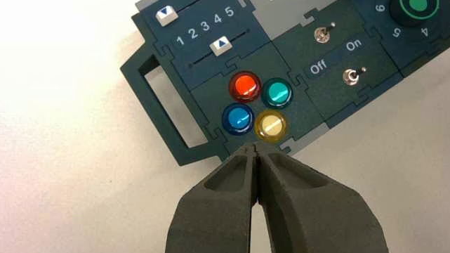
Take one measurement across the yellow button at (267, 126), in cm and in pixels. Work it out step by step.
Physical size ≈ 3.2 cm
Opposite edges: (254, 126), (286, 126)
Size in the image = 286 − 254 = 32 px
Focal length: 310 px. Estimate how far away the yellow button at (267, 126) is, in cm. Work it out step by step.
Distance from the camera = focal length × physical size ÷ size in the image = 310 × 3.2 ÷ 32 = 31.0 cm
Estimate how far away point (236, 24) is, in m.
0.32
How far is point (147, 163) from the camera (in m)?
0.38
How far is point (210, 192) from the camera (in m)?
0.09
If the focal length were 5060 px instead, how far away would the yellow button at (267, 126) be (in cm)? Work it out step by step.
Distance from the camera = focal length × physical size ÷ size in the image = 5060 × 3.2 ÷ 32 = 506.0 cm
